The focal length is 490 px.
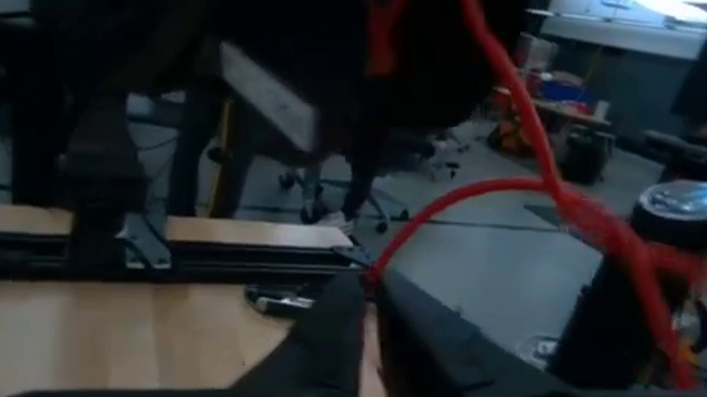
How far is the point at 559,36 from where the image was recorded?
500.6 cm

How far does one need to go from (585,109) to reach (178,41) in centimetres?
544.6

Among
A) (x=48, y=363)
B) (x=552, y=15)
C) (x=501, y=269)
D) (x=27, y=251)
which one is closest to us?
(x=48, y=363)

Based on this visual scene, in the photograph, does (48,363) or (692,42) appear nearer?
(48,363)

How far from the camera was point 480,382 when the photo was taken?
0.059 m

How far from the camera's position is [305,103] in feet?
0.347

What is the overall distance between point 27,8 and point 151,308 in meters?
0.431

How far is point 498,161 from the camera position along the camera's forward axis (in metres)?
5.205

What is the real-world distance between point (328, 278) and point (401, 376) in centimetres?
57.3

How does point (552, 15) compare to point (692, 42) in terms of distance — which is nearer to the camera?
point (692, 42)

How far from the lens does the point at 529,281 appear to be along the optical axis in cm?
287.9

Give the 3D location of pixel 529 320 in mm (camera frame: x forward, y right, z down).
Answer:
(2451, 869, 605)

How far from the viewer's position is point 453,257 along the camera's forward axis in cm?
290.9

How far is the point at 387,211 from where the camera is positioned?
10.658 ft

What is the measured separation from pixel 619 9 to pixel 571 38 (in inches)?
17.76

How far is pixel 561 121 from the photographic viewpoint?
5085 millimetres

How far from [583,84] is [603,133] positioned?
0.523 meters

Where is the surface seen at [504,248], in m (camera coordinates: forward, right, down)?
(3.259, 0.986, 0.331)

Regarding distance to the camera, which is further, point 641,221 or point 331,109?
point 641,221

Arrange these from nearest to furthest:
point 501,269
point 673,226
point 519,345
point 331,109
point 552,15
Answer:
point 331,109, point 673,226, point 519,345, point 501,269, point 552,15

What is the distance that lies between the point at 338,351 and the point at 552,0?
18.617ft

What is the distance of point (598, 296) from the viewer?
0.895 meters

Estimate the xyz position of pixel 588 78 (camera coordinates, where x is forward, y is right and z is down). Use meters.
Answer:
(4.930, 2.295, -1.181)
